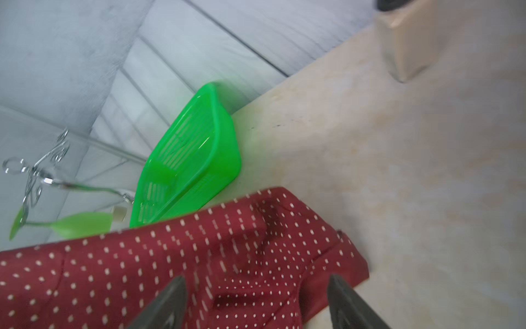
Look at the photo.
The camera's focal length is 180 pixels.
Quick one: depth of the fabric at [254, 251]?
177 mm.
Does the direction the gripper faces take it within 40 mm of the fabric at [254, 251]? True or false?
False.
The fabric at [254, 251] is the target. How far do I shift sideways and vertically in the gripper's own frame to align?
Left 5 mm, down 57 mm.
